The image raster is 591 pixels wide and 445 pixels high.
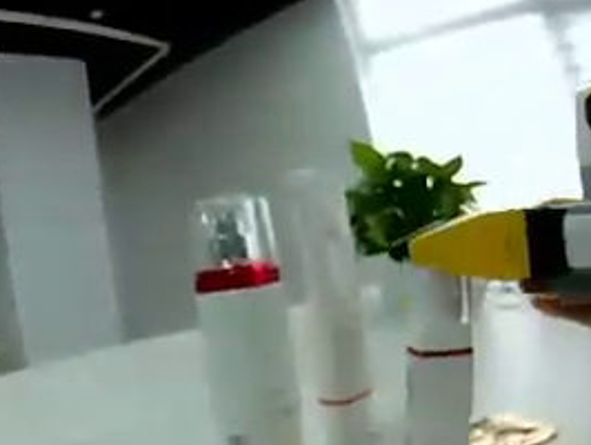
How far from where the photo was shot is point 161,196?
3537mm

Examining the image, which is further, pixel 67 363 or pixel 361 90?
pixel 361 90

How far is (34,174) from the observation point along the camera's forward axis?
2.517 meters

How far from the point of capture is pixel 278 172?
292.6 centimetres

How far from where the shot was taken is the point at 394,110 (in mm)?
2526

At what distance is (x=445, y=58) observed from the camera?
234.7 cm

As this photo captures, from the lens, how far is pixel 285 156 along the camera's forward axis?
2.901 meters

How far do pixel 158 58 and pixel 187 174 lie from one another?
994 mm

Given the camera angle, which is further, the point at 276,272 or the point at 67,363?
the point at 67,363

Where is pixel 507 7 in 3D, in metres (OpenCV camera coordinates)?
(1.150, -1.173, 2.128)

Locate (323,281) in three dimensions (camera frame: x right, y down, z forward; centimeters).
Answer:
(1.8, 3.7, 30.2)

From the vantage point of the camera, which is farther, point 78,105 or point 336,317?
point 78,105

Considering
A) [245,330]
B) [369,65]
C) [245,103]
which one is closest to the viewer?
[245,330]

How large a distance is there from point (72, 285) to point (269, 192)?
1.339m

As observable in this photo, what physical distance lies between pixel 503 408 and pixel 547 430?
0.063 m

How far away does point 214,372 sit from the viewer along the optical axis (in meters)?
0.231

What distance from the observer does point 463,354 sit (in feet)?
0.616

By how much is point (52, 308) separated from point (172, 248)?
46.87 inches

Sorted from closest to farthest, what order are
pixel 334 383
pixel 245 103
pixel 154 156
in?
pixel 334 383
pixel 245 103
pixel 154 156

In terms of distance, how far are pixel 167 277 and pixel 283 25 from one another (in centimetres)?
204.2

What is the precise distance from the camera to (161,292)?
3.551m

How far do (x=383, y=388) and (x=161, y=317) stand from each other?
338.2cm

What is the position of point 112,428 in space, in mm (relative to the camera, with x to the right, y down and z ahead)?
(-167, 188, 381)
